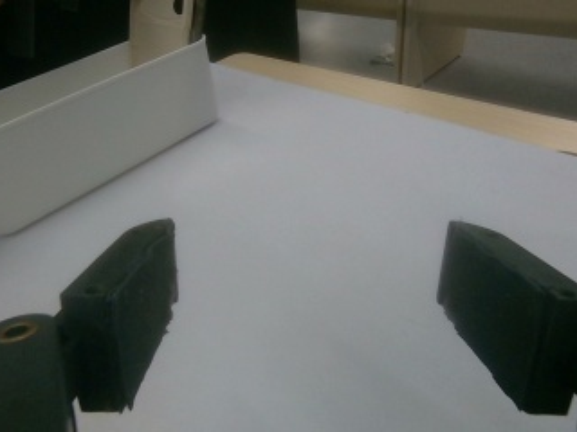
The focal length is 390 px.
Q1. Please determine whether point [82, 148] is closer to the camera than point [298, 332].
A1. No

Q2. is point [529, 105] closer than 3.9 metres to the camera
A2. Yes

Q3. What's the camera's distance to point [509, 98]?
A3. 1.72 metres or so.

